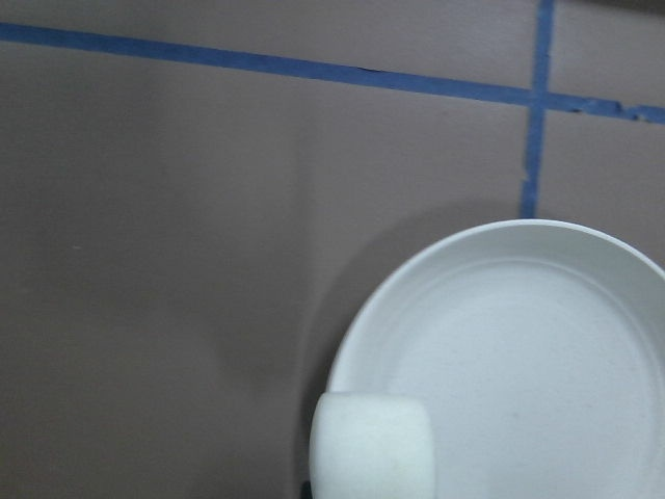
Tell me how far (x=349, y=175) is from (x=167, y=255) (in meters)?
0.106

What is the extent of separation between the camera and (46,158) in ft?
0.838

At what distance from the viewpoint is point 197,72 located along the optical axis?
0.864 ft

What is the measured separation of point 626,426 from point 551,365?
0.168 ft

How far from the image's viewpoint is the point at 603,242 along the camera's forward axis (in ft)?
0.794

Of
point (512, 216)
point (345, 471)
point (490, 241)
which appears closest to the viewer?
point (345, 471)

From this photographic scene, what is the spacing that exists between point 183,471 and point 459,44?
27.5 centimetres

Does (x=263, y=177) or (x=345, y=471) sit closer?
(x=345, y=471)

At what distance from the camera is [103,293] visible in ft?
0.826

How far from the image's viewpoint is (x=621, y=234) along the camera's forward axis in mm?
269

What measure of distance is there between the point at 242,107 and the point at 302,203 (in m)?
0.062

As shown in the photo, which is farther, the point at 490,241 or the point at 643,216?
the point at 643,216

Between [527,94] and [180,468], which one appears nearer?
[180,468]

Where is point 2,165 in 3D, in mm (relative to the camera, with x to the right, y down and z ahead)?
(-174, -46, 254)

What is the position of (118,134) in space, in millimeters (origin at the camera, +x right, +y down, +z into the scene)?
(-114, -63, 258)

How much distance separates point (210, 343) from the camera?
253 mm

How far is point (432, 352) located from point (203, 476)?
13.4 centimetres

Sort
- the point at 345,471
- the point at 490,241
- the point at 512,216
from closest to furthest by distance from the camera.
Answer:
the point at 345,471
the point at 490,241
the point at 512,216

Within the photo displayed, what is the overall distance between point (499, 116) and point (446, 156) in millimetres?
38

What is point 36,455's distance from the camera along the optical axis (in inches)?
9.59

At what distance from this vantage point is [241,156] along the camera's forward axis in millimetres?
261

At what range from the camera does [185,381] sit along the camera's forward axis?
0.822 feet

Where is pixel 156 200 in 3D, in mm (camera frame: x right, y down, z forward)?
(-94, -28, 257)
